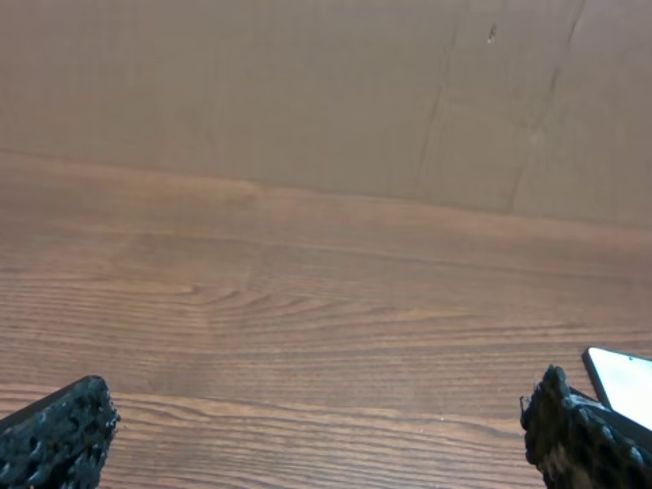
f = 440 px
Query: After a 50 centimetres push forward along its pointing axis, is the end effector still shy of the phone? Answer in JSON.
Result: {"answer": false}
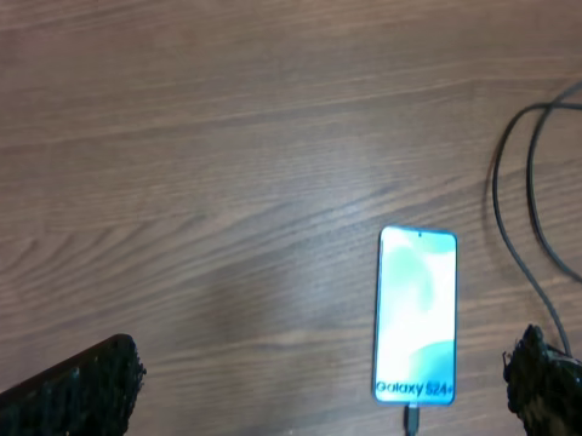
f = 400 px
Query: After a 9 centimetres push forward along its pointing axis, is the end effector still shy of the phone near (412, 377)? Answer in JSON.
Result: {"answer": true}
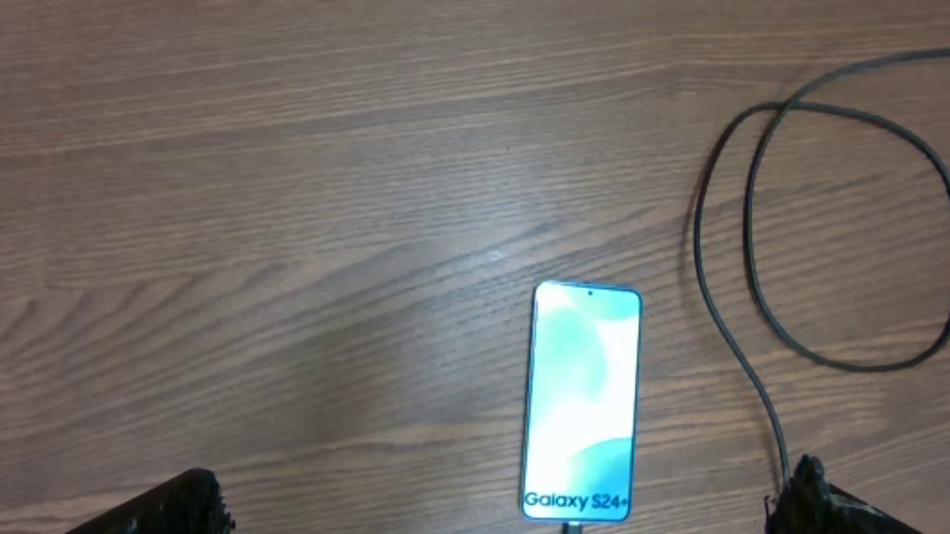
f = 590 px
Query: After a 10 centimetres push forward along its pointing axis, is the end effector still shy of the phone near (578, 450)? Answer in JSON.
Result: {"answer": true}
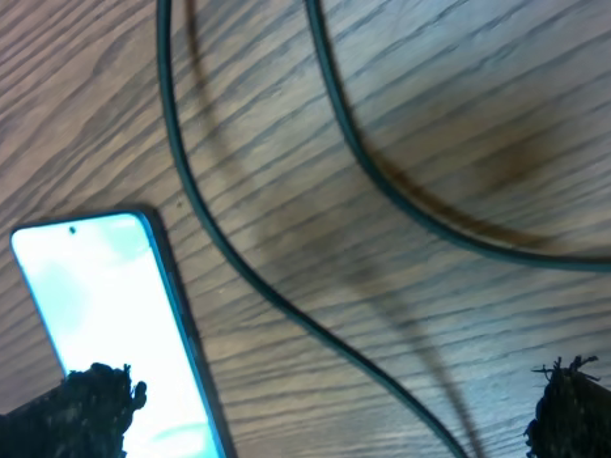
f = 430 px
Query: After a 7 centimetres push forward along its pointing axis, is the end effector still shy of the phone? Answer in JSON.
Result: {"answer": true}
